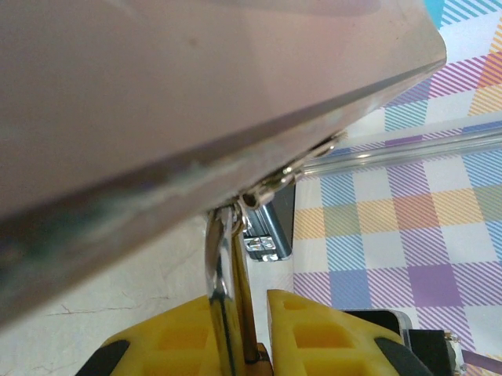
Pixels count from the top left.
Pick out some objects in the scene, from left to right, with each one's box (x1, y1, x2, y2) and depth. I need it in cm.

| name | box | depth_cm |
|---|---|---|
| black silver metal object | [244, 202, 292, 262] | 40.9 |
| black silver metal object | [344, 309, 467, 376] | 15.8 |

